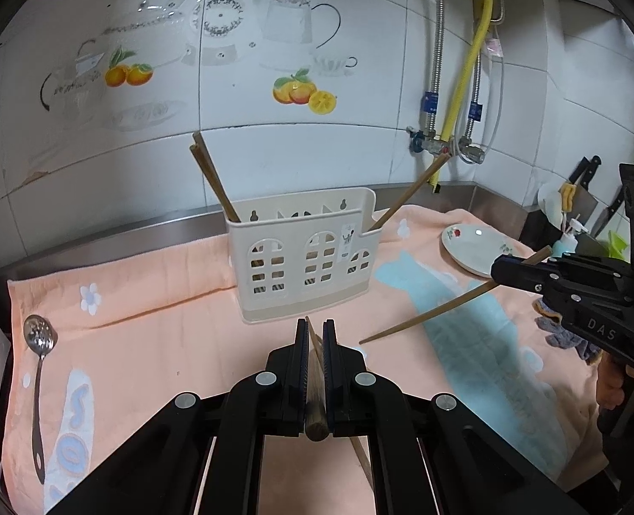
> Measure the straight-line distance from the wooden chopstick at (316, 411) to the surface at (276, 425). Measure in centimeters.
around 1.8 cm
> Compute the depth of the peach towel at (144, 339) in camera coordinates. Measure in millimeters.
around 272 mm
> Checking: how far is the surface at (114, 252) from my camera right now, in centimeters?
around 27.5 cm
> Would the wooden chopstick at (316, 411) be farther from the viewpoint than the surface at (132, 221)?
no
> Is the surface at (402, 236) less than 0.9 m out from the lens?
yes
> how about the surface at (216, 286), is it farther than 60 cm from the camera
no
